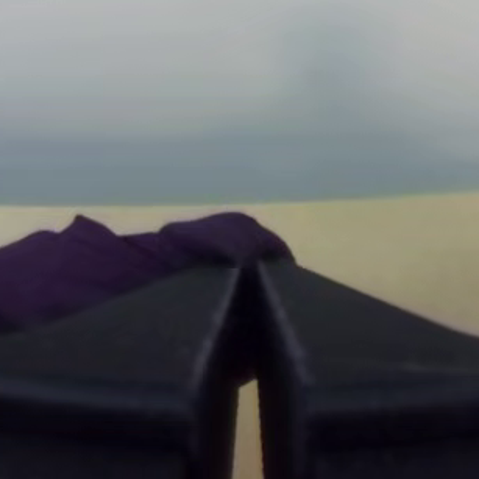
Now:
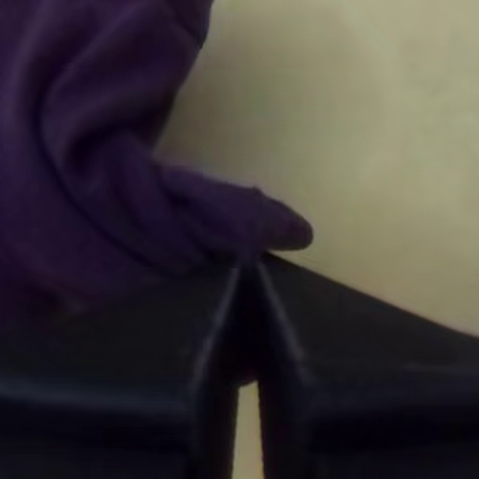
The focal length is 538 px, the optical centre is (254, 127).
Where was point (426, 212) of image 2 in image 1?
out of view
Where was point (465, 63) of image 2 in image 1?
hidden
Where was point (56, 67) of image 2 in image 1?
out of view
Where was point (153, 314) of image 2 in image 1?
on the gripper
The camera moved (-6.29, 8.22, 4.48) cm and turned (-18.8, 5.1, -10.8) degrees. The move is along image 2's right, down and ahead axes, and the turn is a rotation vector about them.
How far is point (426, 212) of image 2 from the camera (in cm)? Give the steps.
In image 1: out of view, so can't triangulate
Estimated depth ≈ 18.9 cm
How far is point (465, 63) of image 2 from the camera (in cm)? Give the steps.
In image 1: hidden, so can't triangulate
Estimated depth ≈ 23.6 cm
